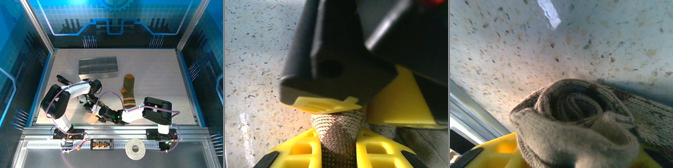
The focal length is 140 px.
alignment offset from the gripper's centerline to the beige-brown argyle sock @ (571, 119): 0.005 m to the right, 0.023 m up
the beige-brown argyle sock @ (571, 119) camera range: 0.073 m
